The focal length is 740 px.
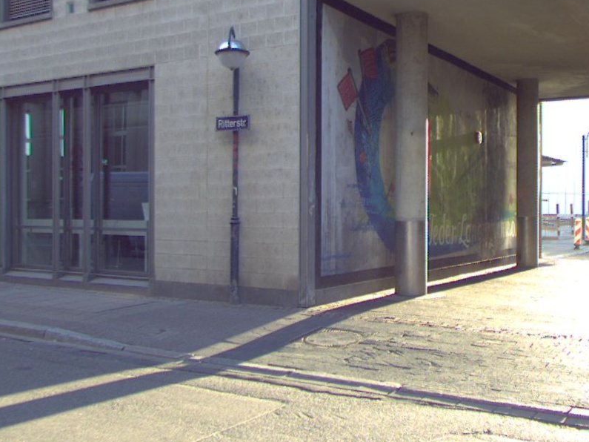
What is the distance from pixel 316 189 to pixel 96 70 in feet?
14.9

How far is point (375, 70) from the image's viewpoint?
11.5 metres

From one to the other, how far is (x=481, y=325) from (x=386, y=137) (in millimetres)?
4302

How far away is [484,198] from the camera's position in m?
15.9

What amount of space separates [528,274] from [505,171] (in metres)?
3.45

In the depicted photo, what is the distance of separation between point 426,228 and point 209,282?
11.1 feet

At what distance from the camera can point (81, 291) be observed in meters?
11.7

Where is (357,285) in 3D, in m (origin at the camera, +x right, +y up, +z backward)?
(0.95, -0.92, -11.03)

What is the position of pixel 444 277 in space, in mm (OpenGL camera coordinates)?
(2812, -1023, -13749)

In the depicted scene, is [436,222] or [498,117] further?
[498,117]

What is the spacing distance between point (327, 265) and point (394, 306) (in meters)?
1.17

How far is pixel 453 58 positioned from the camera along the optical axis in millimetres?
14399

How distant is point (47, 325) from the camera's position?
8976 millimetres

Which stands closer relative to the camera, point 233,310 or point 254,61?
point 233,310

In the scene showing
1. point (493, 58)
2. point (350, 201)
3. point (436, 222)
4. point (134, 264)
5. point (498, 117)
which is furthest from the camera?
point (498, 117)

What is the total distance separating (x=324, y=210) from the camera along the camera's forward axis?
10159 mm

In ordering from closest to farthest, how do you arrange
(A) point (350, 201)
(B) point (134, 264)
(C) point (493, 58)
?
1. (A) point (350, 201)
2. (B) point (134, 264)
3. (C) point (493, 58)

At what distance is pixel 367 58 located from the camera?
11.3 m

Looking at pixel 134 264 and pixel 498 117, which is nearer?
pixel 134 264

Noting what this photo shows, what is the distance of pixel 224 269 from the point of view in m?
10.6

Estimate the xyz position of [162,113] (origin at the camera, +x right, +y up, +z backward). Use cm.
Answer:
(-201, 159, -1128)

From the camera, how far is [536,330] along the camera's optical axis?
7.94 meters

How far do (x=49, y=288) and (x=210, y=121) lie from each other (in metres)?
3.93
